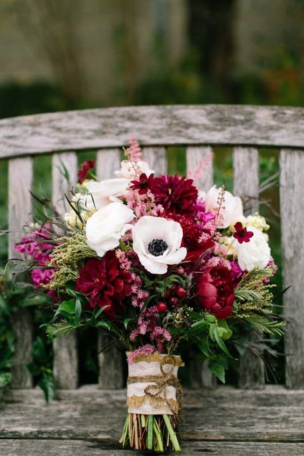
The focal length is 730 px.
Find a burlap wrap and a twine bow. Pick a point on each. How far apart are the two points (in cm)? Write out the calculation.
Burlap wrap: pixel (154, 385), depth ≈ 101.5 cm
Twine bow: pixel (163, 384), depth ≈ 101.4 cm
Gap across the image ≈ 1.2 cm
Depth gap = 101.5 - 101.4 = 0.1 cm
Straight-line distance = sqrt(gap across the image^2 + depth gap^2) = sqrt(1.2^2 + 0.1^2) = 1.2 cm
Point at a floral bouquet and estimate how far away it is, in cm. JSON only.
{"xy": [156, 281], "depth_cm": 97.9}
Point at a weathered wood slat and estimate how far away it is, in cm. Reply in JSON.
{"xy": [204, 185], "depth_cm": 124.3}
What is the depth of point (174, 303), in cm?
98.2
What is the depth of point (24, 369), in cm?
124.4
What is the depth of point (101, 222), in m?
0.962
